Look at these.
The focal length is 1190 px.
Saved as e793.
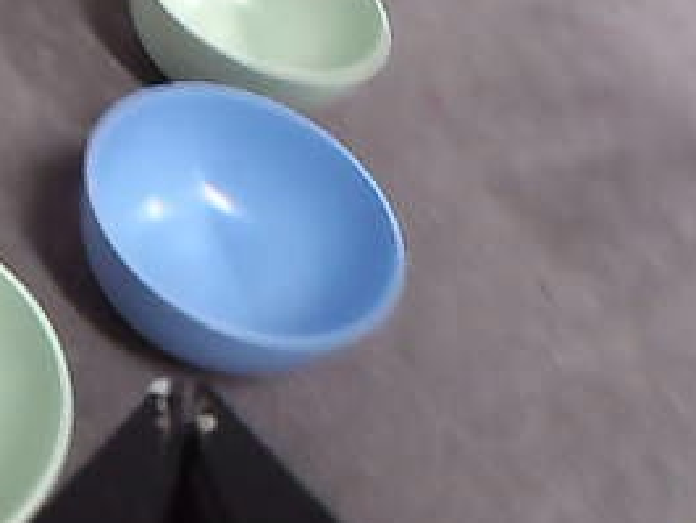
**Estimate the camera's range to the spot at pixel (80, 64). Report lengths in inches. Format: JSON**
{"result_in": 22.7}

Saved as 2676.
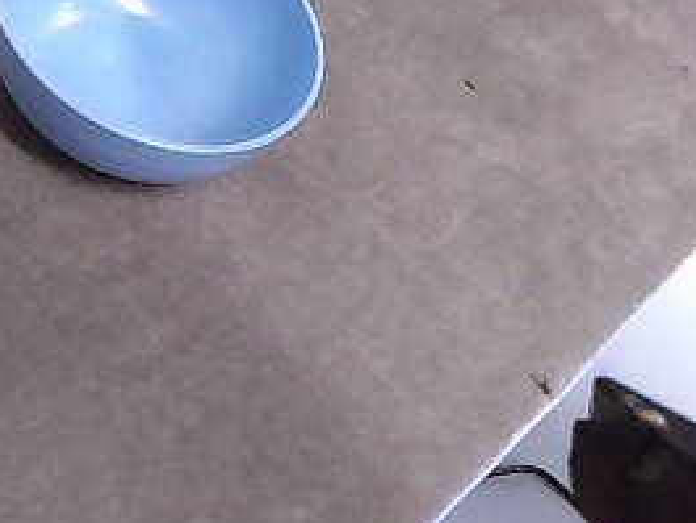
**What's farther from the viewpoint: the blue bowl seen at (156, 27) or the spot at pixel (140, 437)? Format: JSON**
{"result": "blue bowl seen at (156, 27)"}

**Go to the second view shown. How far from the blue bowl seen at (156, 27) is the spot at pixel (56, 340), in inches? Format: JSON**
{"result_in": 6.3}

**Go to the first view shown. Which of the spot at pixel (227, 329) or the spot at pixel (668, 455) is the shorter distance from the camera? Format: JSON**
{"result": "spot at pixel (227, 329)"}

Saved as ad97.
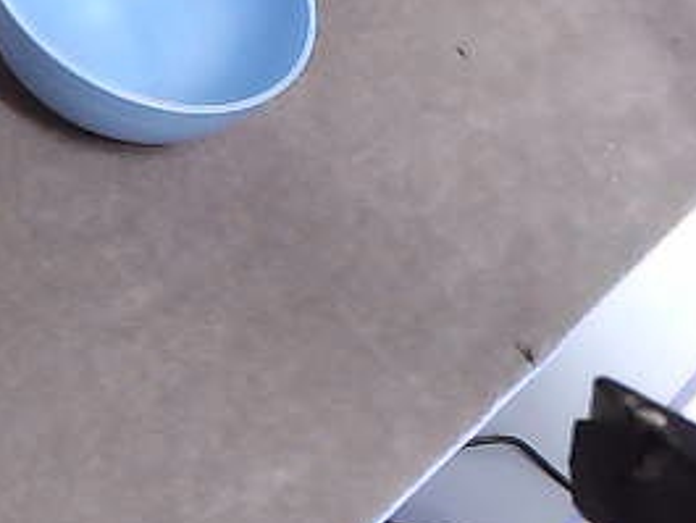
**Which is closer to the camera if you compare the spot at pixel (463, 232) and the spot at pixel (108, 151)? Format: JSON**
{"result": "spot at pixel (108, 151)"}

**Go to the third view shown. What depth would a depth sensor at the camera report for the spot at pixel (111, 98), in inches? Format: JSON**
{"result_in": 16.1}

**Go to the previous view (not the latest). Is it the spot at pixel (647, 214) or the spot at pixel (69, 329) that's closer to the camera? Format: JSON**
{"result": "spot at pixel (69, 329)"}

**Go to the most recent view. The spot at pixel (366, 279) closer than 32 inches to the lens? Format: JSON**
{"result": true}

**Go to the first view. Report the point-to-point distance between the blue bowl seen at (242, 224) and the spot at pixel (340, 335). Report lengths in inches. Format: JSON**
{"result_in": 4.1}

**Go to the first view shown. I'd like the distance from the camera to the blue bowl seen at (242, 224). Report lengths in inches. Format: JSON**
{"result_in": 21.2}

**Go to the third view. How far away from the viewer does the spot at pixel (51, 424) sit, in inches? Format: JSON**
{"result_in": 15.5}

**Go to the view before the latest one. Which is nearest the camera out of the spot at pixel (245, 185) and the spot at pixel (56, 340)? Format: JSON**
{"result": "spot at pixel (56, 340)"}

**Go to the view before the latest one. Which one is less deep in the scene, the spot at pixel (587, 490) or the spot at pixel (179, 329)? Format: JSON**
{"result": "spot at pixel (587, 490)"}

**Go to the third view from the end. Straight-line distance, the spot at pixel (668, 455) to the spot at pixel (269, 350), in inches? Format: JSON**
{"result_in": 9.1}

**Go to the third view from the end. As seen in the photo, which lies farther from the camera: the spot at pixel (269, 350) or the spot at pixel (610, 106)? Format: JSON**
{"result": "spot at pixel (610, 106)"}

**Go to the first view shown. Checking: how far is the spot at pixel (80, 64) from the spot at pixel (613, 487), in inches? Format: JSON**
{"result_in": 12.5}

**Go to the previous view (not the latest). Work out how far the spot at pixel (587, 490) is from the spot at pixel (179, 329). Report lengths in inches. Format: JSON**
{"result_in": 13.6}

